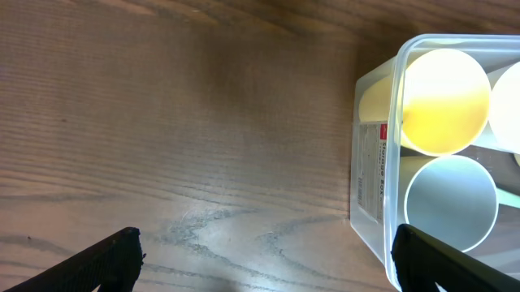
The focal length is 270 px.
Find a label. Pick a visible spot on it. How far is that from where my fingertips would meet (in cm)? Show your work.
Where the fingertips would meet: pixel (259, 240), depth ≈ 9.5 cm
Label: pixel (370, 152), depth ≈ 22.5 cm
Ahead = object depth − fingertip depth = 22.5 − 9.5 = 13.0 cm
Right of the fingertips ≈ 9.4 cm
Down from the fingertips ≈ -2.9 cm
Total distance = √(ahead² + right² + down²) = √(13.0² + 9.4² + (-2.9)²) = 16.3 cm
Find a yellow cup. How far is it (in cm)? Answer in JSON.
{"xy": [447, 92], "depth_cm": 21.7}
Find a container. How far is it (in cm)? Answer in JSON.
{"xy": [493, 49], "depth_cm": 19.0}
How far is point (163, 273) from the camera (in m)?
0.273
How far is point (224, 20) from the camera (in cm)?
25.8
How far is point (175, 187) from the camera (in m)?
0.267
